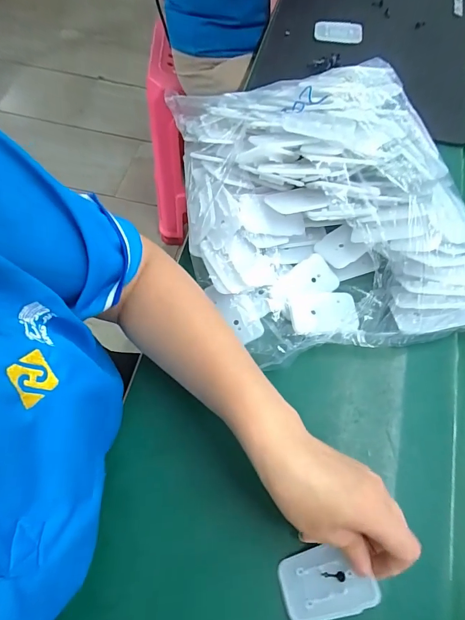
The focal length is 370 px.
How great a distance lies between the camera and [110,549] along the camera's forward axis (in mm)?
284

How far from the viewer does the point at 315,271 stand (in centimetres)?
37.9

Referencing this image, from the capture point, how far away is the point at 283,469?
230 mm

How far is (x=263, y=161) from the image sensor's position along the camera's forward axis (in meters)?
0.379

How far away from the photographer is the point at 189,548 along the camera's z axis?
29.0 centimetres

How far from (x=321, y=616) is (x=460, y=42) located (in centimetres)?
77.3

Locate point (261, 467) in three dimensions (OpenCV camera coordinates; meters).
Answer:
(0.019, 0.103, 0.235)

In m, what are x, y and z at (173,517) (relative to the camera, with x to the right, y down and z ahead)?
(-0.048, 0.172, 0.300)

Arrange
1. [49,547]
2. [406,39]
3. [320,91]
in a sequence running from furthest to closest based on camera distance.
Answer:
[406,39] → [320,91] → [49,547]

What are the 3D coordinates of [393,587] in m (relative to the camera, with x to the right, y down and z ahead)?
(0.125, 0.216, 0.267)

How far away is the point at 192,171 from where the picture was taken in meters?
0.421

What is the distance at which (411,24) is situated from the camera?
583mm

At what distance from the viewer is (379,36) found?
579mm

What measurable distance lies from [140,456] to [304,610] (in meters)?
0.171

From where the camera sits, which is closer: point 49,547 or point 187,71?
point 49,547

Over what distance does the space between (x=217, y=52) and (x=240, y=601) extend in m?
0.847

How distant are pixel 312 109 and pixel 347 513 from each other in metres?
0.367

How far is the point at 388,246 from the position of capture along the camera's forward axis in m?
0.351

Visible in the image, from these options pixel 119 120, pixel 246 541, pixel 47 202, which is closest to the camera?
pixel 47 202

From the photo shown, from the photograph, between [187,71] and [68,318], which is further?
[187,71]

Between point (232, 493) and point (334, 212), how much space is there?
0.275 meters

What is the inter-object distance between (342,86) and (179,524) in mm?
447

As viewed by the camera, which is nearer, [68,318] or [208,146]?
[68,318]
